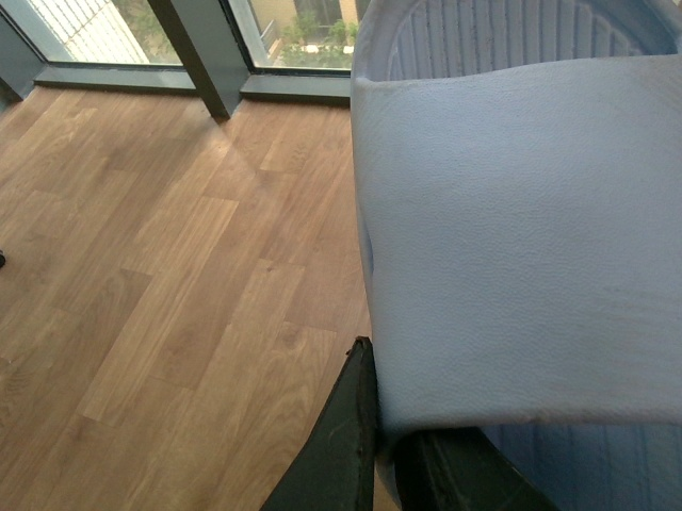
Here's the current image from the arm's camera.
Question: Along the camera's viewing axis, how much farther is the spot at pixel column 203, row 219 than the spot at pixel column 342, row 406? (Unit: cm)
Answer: 90.1 centimetres

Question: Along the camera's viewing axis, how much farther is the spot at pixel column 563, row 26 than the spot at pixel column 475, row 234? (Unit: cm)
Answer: 3.8 centimetres

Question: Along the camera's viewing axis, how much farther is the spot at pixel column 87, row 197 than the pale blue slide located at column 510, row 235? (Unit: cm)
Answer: 104.0 centimetres

